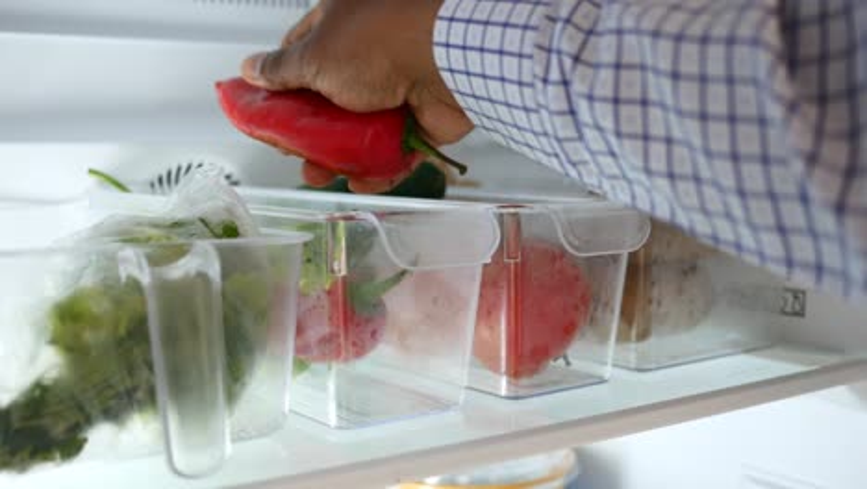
Any idea how wide the container handle at (186, 352) is? [centimeters] Number only.
3.3
Looking at this picture, how long is the container handle at (186, 352)? [centimeters] Number only.
10.4
Give your best guess for how wide the tomato at (530, 310) is. [centimeters] Number only.
7.6
